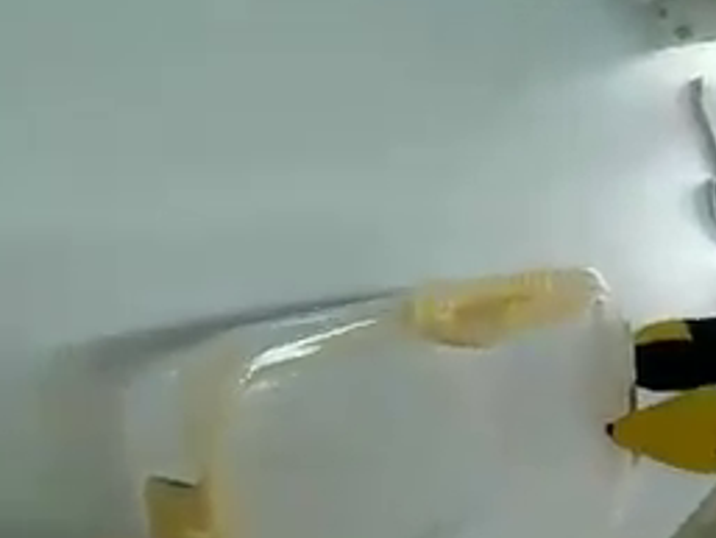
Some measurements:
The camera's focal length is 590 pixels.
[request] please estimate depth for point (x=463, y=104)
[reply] 28.4 centimeters.
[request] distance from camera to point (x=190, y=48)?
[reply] 19.2 centimeters.
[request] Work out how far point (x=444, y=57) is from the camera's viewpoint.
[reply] 28.1 centimeters.
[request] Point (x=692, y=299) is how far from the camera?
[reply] 47.8 centimeters.
